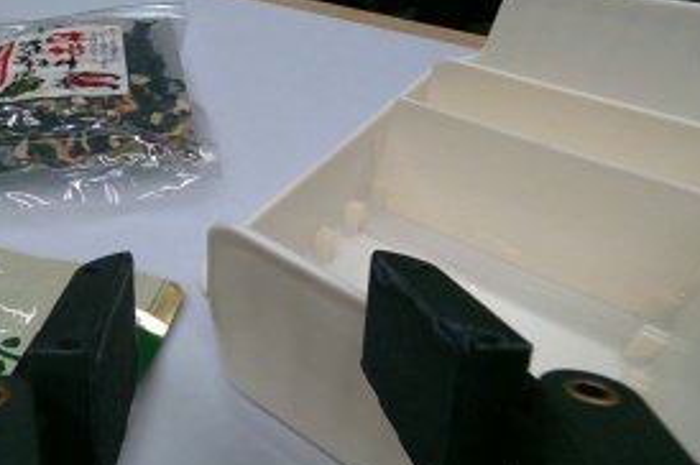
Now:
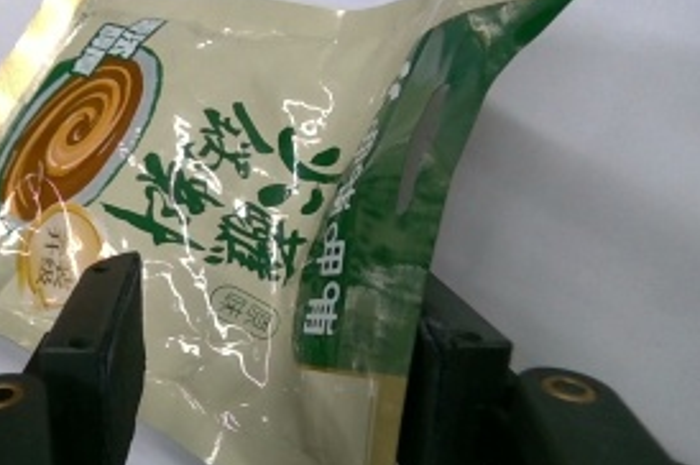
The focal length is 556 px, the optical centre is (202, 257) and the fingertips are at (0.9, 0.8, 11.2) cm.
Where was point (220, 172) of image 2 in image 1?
out of view
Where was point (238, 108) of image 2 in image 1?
out of view
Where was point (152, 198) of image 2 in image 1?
out of view
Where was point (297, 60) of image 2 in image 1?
[4, 284]
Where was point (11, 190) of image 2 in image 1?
out of view
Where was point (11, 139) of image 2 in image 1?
out of view
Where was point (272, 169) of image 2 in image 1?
out of view
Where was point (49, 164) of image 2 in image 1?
out of view
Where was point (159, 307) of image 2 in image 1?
out of view
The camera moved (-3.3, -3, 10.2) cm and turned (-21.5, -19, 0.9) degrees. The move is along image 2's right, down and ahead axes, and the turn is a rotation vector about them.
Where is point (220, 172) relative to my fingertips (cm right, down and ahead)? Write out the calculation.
Match in image 1: out of view, so can't triangulate
Estimated depth ≈ 14.4 cm
Right of the camera = (x - centre x) × depth / focal length = (220 - 202) × 14.4 / 556 = 0.5 cm
Down from the camera = (y - centre y) × depth / focal length = (172 - 257) × 14.4 / 556 = -2.2 cm
From the fingertips = (right, down, depth) - fingertips = (0.5, -2.2, 14.4) - (0.9, 0.8, 11.2) = (-0.4, -3.0, 3.2) cm
Is that point where the fingertips would close? no
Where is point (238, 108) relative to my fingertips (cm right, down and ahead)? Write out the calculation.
Match in image 1: out of view, so can't triangulate
Estimated depth ≈ 15.1 cm
Right of the camera = (x - centre x) × depth / focal length = (238 - 202) × 15.1 / 556 = 1.0 cm
Down from the camera = (y - centre y) × depth / focal length = (108 - 257) × 15.1 / 556 = -4.0 cm
From the fingertips = (right, down, depth) - fingertips = (1.0, -4.0, 15.1) - (0.9, 0.8, 11.2) = (0.1, -4.8, 3.9) cm
Is that point where the fingertips would close? no
